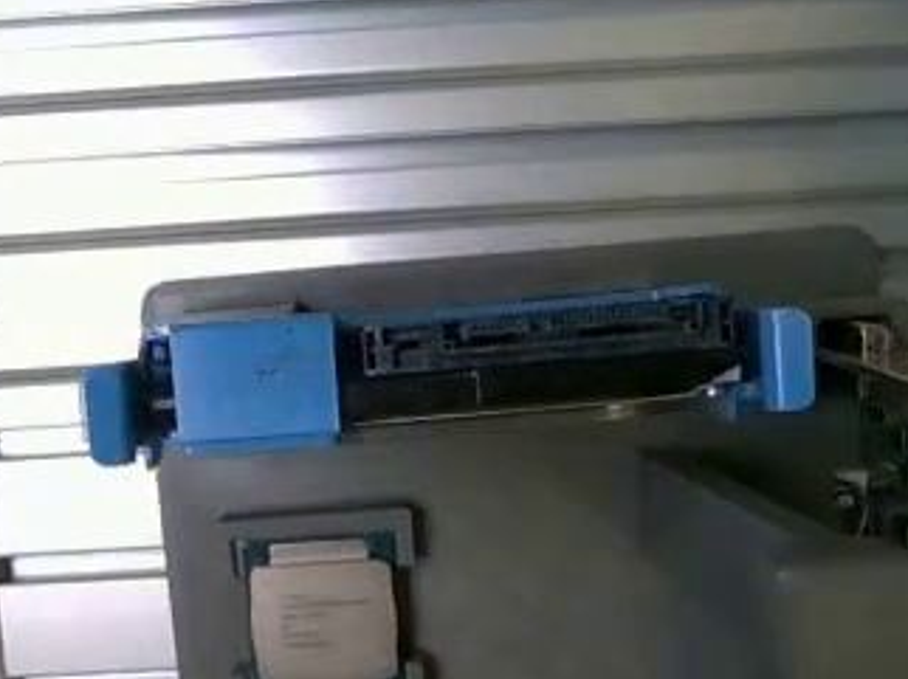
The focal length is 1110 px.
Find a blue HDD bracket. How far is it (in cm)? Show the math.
Position in the image: (218, 381)
Opposite edges: (86, 396), (814, 337)
Size in pixels = √((814 - 86)² + (396 - 337)²) = 730 px
True size ≈ 11.0 cm
Depth = focal length · true size / size in pixels = 1110 · 11.0 / 730 = 16.7 cm
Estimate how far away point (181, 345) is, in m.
0.17
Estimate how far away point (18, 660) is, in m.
0.35
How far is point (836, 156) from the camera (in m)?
0.32
